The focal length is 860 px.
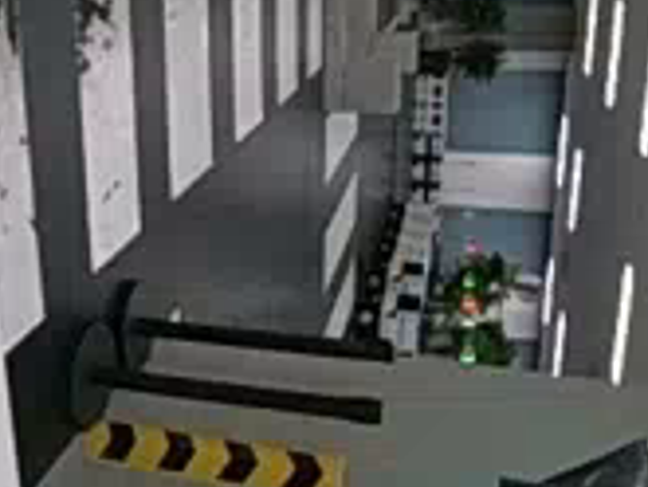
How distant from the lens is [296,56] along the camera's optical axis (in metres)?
5.447

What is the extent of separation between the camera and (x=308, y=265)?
6.411 meters

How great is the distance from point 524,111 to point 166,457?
12423mm

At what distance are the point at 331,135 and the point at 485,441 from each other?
15.212 ft

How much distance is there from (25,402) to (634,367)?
6940 mm

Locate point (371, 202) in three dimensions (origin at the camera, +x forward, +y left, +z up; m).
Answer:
(10.785, -0.528, 0.521)

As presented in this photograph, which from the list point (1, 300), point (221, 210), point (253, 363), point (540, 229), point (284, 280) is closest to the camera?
point (1, 300)

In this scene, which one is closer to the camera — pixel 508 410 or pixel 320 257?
pixel 508 410

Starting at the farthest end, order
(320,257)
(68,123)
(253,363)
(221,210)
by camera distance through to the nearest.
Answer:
(320,257)
(221,210)
(253,363)
(68,123)

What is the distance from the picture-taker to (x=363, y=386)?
2972 millimetres

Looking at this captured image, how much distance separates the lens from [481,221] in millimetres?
14610

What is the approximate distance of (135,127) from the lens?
9.231 feet

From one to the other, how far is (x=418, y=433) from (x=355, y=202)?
248.61 inches

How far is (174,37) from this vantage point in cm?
312.2

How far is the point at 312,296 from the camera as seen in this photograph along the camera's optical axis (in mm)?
6810

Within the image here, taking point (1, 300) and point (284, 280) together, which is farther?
point (284, 280)

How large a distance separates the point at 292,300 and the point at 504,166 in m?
9.133

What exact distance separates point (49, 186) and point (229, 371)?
1.154m

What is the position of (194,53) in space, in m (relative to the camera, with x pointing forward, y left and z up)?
(3.351, 0.522, 0.765)

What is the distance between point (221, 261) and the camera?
4.064 metres

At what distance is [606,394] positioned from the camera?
2.992m

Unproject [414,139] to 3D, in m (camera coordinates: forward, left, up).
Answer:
(14.485, -1.414, 1.735)

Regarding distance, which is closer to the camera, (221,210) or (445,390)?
(445,390)
